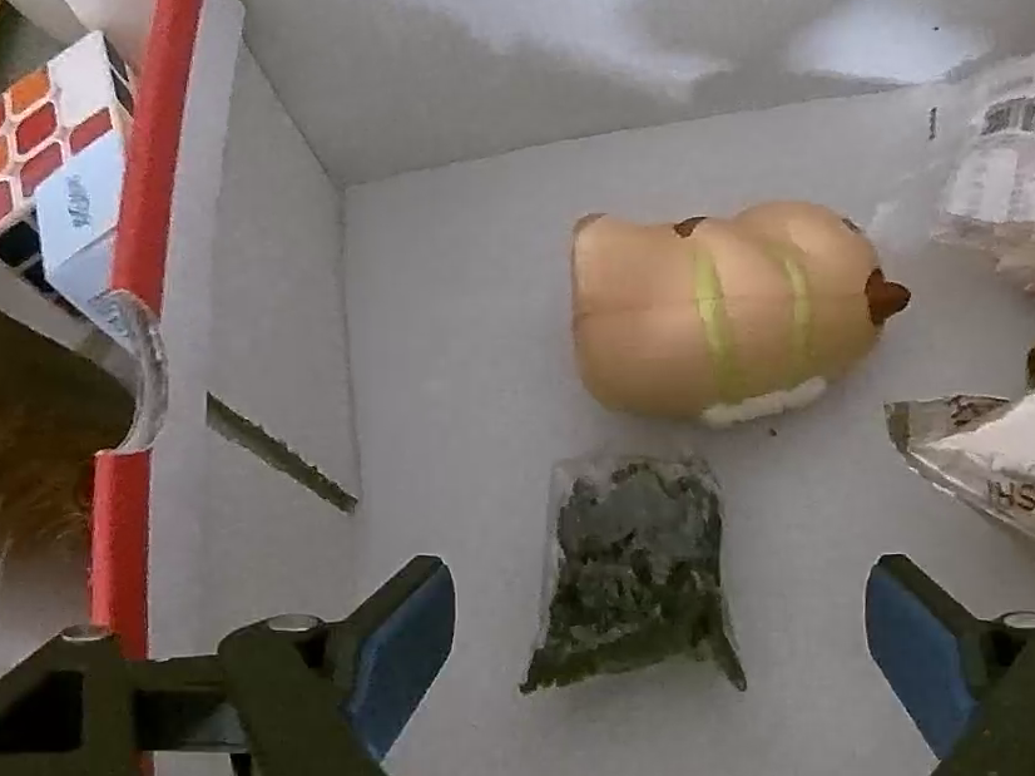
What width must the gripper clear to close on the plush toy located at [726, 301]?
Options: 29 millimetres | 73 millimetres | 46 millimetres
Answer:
46 millimetres
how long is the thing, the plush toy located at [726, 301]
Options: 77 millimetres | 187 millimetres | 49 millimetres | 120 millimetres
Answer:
77 millimetres
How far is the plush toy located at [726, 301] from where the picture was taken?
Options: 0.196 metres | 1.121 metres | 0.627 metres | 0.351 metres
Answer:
0.196 metres
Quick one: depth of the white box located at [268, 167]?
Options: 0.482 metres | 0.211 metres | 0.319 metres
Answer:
0.211 metres
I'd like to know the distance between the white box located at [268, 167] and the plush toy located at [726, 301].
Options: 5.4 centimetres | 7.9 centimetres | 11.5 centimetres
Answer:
11.5 centimetres
